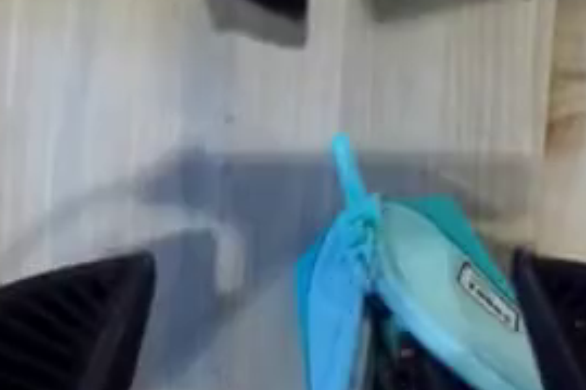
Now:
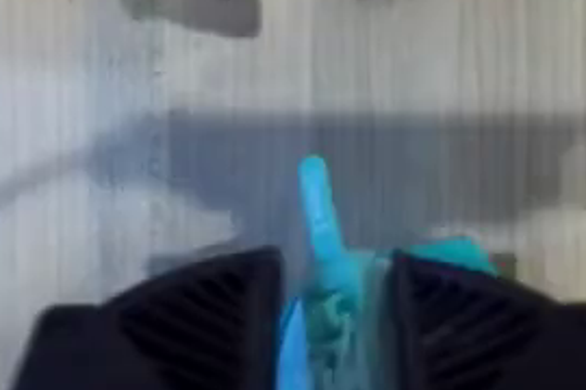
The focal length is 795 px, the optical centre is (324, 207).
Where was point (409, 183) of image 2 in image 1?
[406, 156]
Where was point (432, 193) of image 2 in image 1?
[423, 165]
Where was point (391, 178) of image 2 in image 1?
[394, 152]
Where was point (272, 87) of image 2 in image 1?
[313, 84]
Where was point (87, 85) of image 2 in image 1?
[183, 77]
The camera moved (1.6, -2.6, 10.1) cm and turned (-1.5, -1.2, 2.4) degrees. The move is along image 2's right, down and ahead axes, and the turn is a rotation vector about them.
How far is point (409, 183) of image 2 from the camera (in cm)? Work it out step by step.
Same point in image 1: (406, 156)
Lens distortion: small
With the camera's turn undone = (406, 156) rotated by (1.5, 1.2, -2.4) degrees = (420, 131)
Disparity in y = 131 − 183 = -52 px
Pixels from centre = 131 − 207 = -76 px
Depth = (focal length × move down − pixels from centre × move ahead) ÷ disparity = (795 × (-2.6) − (-76) × 10.1) ÷ (-52) = (-2067 − (-767.6)) ÷ (-52) = -1299.4 ÷ (-52) = 25.0 cm
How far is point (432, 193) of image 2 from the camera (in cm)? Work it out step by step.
Same point in image 1: (423, 165)
Lens distortion: small
With the camera's turn undone = (423, 165) rotated by (1.5, 1.2, -2.4) degrees = (438, 139)
Disparity in y = 139 − 193 = -54 px
Pixels from centre = 139 − 207 = -68 px
Depth = (focal length × move down − pixels from centre × move ahead) ÷ disparity = (795 × (-2.6) − (-68) × 10.1) ÷ (-54) = (-2067 − (-686.8)) ÷ (-54) = -1380.2 ÷ (-54) = 25.6 cm
